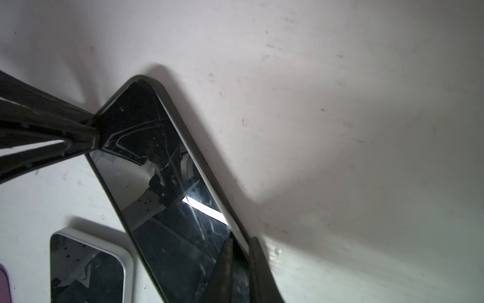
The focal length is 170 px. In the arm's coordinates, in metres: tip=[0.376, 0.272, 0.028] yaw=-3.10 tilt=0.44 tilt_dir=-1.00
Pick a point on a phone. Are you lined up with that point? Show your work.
Phone: pixel (91, 265)
Where the gripper would land: (242, 238)
Error right in the picture ~ -0.111 m
Error up in the picture ~ -0.031 m
Picture right, in the arm's axes = (cos(yaw), sin(yaw)) = (cos(-3.10), sin(-3.10)) = (-0.999, -0.042)
Picture up, in the arm's axes = (-sin(yaw), cos(yaw)) = (0.042, -0.999)
Move = error right * picture right + error up * picture up = -0.111 * (-0.999, -0.042) + (-0.031) * (0.042, -0.999) = (0.110, 0.036) m
Goal = tip + move = (0.376, 0.272) + (0.110, 0.036) = (0.486, 0.308) m
Distance to move = sqrt(0.110**2 + 0.036**2) = 0.116 m
Lined up (within 0.02 m)? 0.116 >= 0.02, so no
